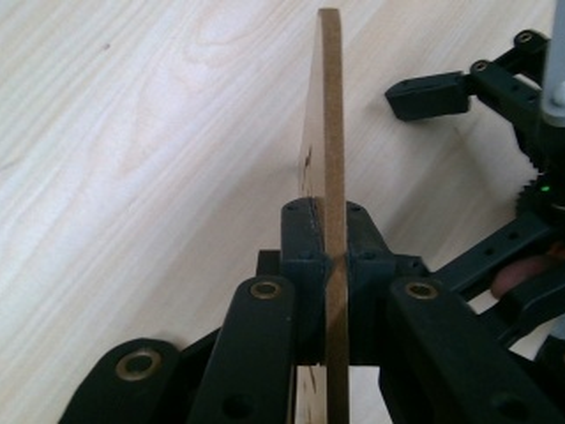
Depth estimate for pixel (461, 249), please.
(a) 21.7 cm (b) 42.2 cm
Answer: a
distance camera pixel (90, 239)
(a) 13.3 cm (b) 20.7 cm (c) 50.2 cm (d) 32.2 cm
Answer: b
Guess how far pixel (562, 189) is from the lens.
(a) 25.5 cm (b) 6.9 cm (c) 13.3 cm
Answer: c
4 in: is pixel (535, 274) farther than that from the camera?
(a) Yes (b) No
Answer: a
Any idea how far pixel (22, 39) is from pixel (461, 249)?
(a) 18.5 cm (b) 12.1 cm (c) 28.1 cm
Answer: c
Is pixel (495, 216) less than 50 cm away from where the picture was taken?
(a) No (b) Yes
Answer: b
